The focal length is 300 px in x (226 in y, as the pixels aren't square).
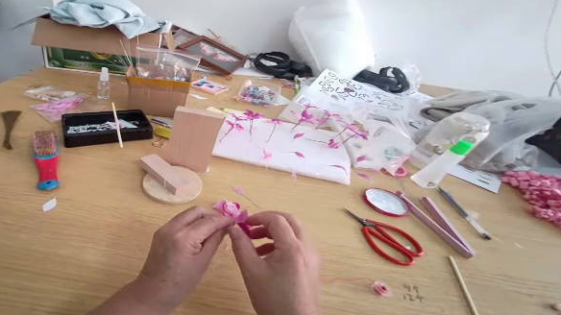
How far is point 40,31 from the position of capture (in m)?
0.580

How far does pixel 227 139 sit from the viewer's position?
62.0cm

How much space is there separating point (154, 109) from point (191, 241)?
18.08 inches

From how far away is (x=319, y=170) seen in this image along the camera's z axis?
1.952 feet

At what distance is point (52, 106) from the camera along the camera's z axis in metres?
0.544

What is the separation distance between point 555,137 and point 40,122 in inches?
49.45

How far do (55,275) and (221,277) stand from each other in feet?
0.620

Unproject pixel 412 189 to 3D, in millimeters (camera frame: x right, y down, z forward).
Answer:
(238, 73, 682)

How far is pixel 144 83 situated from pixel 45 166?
28.8 cm

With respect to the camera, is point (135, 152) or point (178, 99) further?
point (178, 99)

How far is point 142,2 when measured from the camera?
104.2 cm

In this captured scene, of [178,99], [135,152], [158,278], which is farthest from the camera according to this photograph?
[178,99]

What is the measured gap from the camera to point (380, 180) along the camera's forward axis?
0.665m

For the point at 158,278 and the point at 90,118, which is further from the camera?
the point at 90,118

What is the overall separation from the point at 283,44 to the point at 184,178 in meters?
0.990

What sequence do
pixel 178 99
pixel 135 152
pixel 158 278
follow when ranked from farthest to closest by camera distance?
pixel 178 99, pixel 135 152, pixel 158 278

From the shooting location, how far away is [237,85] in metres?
0.900

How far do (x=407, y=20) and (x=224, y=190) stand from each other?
3.742 ft

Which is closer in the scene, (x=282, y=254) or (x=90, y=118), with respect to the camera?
(x=282, y=254)

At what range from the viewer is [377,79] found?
3.804ft

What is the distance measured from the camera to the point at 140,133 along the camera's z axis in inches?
21.60

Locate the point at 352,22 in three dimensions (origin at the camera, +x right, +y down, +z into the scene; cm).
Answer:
(26.3, -66.5, 111.5)

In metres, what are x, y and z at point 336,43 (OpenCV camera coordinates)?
(0.200, -0.550, 1.097)
